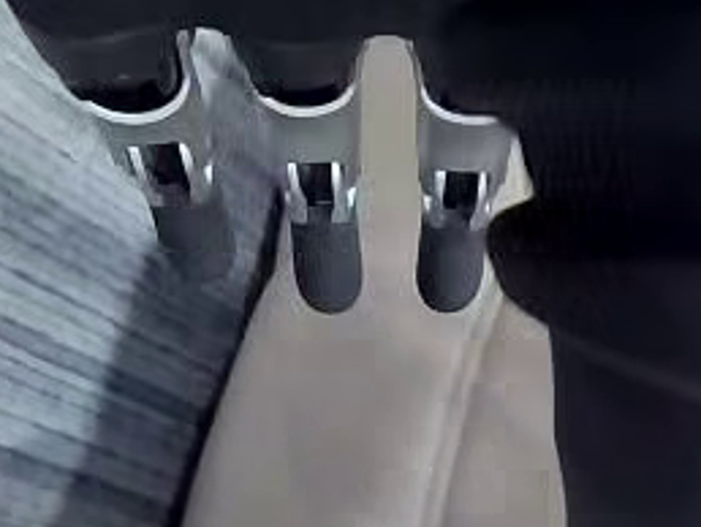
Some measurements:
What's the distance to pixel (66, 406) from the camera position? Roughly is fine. 32 centimeters.
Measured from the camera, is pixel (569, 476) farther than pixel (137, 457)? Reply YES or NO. NO.
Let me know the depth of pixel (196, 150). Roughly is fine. 16 centimeters.
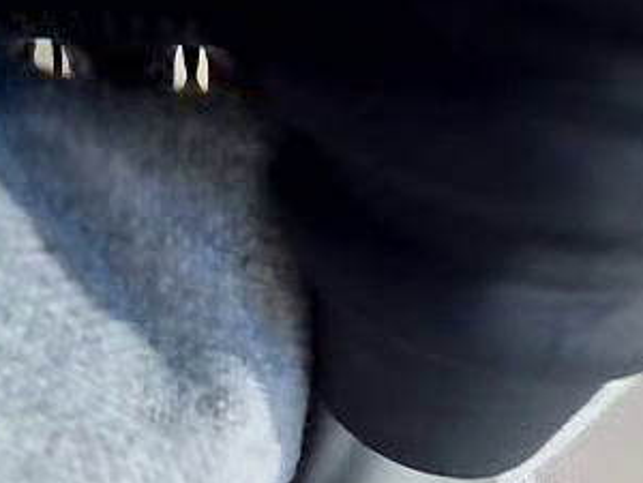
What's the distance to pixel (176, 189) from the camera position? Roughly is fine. 6 centimeters.
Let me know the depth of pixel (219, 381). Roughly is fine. 6 centimeters.
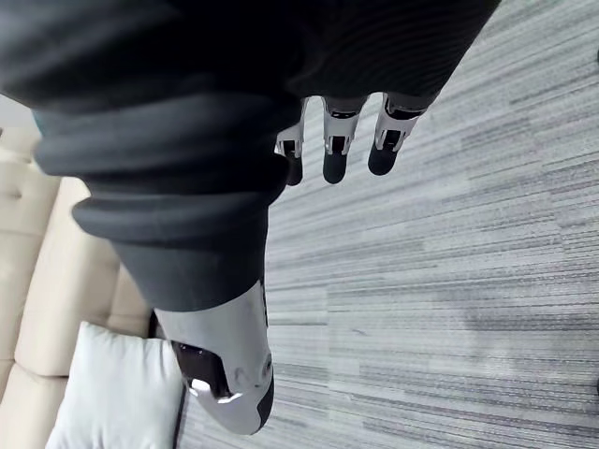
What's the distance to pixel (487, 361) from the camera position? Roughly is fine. 47 centimeters.
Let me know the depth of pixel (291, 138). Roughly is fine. 14 centimeters.
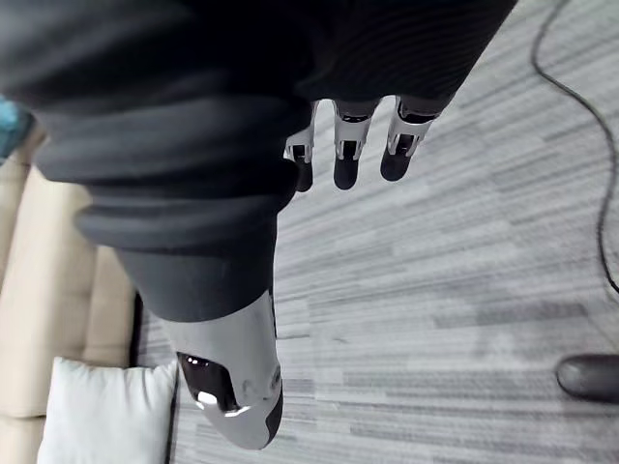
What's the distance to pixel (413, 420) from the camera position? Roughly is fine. 54 centimeters.
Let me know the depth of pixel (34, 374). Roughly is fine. 90 centimeters.
